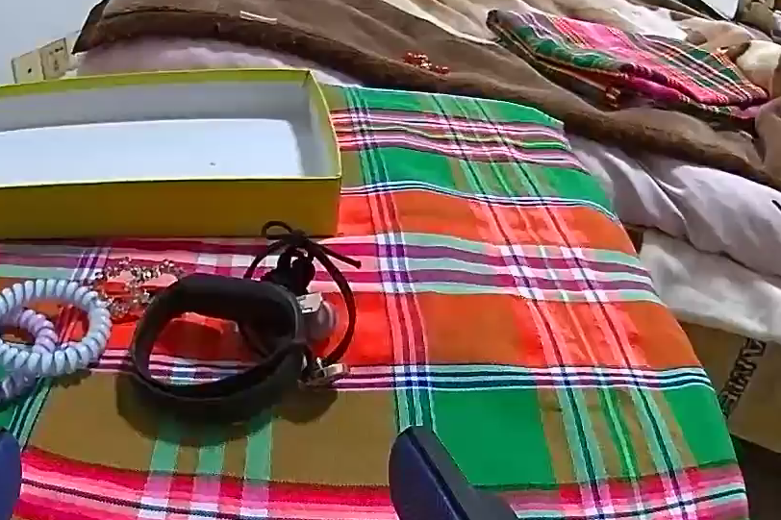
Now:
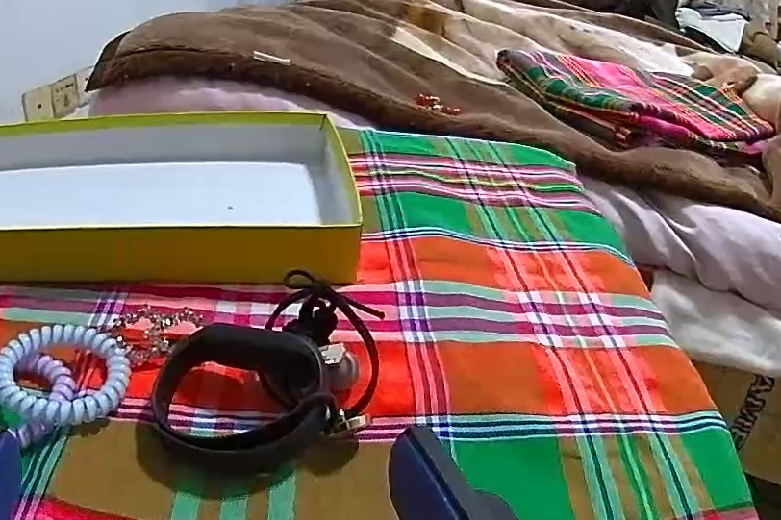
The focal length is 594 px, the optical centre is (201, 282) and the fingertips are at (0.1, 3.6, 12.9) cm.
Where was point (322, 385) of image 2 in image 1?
[298, 333]
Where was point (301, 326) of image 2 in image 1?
[279, 276]
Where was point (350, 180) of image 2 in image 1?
[332, 135]
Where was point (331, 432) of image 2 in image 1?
[308, 380]
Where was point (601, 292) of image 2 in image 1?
[585, 247]
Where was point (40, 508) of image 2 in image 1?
[23, 458]
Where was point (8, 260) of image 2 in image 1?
out of view
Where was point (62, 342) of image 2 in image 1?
[45, 296]
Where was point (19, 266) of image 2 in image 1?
[4, 224]
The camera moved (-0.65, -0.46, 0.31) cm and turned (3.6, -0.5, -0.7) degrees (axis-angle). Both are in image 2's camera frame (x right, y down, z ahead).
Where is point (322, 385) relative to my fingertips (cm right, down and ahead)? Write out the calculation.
Match in image 1: (298, 333)
Lens distortion: too large to triangulate
Estimated depth ≈ 19.3 cm
Right of the camera = (x - centre x) · depth / focal length = (322 - 201) · 19.3 / 594 = 3.9 cm
Down from the camera = (y - centre y) · depth / focal length = (385 - 282) · 19.3 / 594 = 3.3 cm
Offset = (right, down, depth) - fingertips = (3.9, 3.3, 19.3) - (0.1, 3.6, 12.9) = (3.8, -0.3, 6.4) cm
Between the fingers? no
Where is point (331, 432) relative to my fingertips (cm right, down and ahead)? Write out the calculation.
Match in image 1: (308, 380)
Lens distortion: too large to triangulate
Estimated depth ≈ 19.7 cm
Right of the camera ≈ 4.5 cm
Down from the camera ≈ 5.2 cm
Offset = (right, down, depth) - fingertips = (4.5, 5.2, 19.7) - (0.1, 3.6, 12.9) = (4.4, 1.6, 6.8) cm
Between the fingers? no
